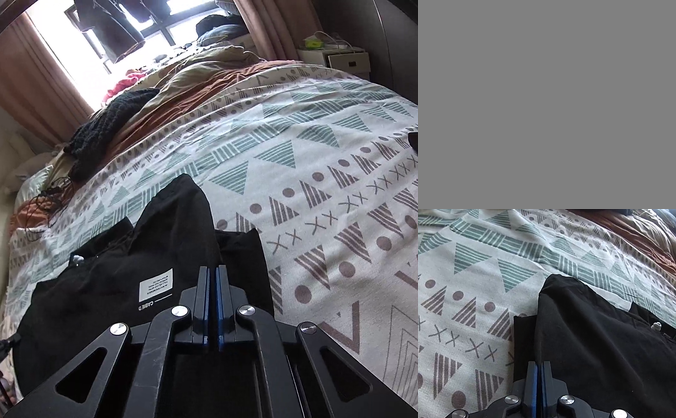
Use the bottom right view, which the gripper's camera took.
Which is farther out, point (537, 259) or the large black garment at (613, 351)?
Depth comparison of point (537, 259) and the large black garment at (613, 351): the farther is point (537, 259).
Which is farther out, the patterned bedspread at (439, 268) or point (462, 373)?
Depth comparison of the patterned bedspread at (439, 268) and point (462, 373): the farther is the patterned bedspread at (439, 268).
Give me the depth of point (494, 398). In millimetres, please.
Point (494, 398) has a depth from the camera of 141 millimetres.
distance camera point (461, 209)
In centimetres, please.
Seen from the camera, point (461, 209) lies at a depth of 31.8 centimetres.
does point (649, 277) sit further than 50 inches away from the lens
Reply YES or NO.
NO
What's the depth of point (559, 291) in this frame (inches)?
Point (559, 291) lies at roughly 8.7 inches from the camera.
